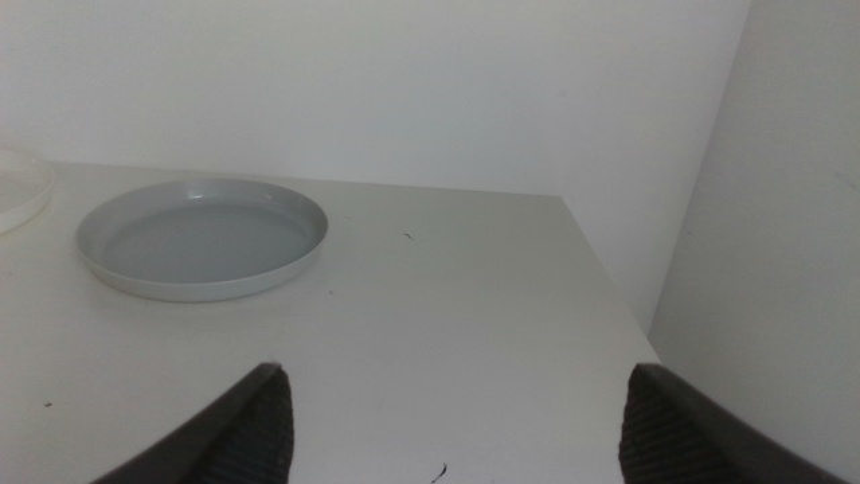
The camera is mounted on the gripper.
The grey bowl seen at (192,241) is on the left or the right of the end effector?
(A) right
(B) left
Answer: (B)
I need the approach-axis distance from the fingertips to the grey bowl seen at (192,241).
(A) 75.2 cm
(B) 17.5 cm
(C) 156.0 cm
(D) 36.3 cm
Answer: (D)
